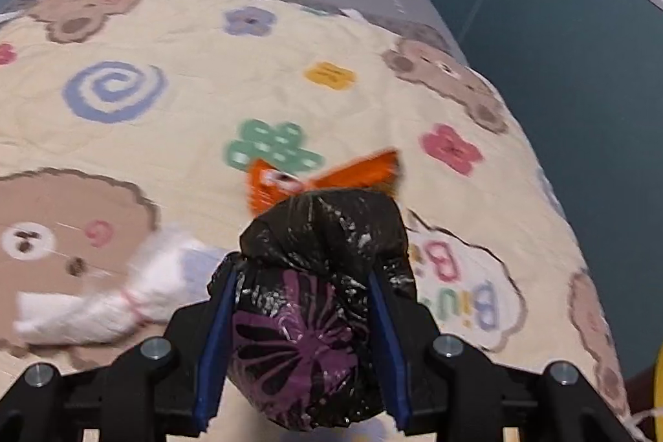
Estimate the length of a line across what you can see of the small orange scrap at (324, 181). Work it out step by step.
Real size ~ 13.0 cm
Opposite edges: (248, 187), (399, 176)
Size in the image = sqrt((399 - 248)**2 + (187 - 176)**2) = 151 px
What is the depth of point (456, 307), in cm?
31.9
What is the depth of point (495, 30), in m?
1.335
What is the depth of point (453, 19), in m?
1.547
